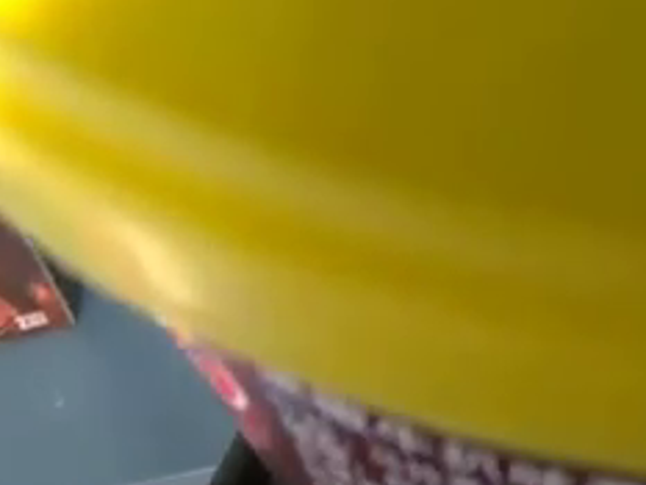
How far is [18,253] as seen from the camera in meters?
0.335

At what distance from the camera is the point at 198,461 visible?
302 mm

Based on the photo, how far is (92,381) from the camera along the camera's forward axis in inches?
13.27

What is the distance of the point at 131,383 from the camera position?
33.3 centimetres

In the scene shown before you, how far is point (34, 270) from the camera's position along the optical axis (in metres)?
0.339

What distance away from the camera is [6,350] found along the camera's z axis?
0.356 meters
